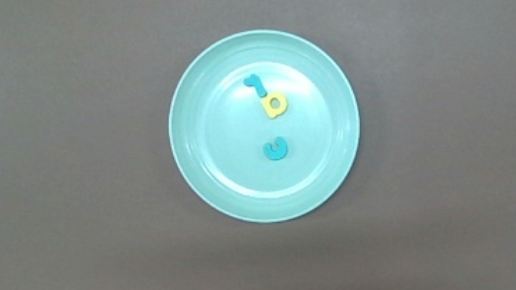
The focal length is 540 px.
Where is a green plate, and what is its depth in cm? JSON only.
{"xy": [218, 151], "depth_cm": 58.0}
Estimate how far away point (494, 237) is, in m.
0.590
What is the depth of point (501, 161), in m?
0.579
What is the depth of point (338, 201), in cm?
59.0
